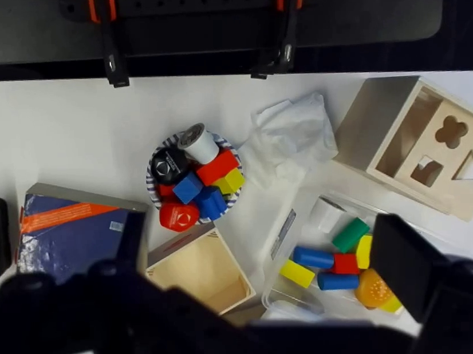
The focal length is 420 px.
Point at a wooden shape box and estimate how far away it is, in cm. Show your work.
Position in the image: (429, 145)
Opposite edges: (398, 192), (450, 99)
Span in the image = sqrt((450 - 398)**2 + (192 - 99)**2) = 107 px
True span ~ 13.9 cm
Depth = focal length * true span / span in the image = 420 * 13.9 / 107 = 54.6 cm
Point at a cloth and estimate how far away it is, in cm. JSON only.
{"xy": [294, 131], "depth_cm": 62.9}
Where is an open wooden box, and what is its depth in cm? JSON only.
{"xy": [205, 266], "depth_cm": 72.1}
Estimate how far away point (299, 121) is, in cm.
63.5
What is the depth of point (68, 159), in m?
0.669
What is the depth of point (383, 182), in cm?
57.7
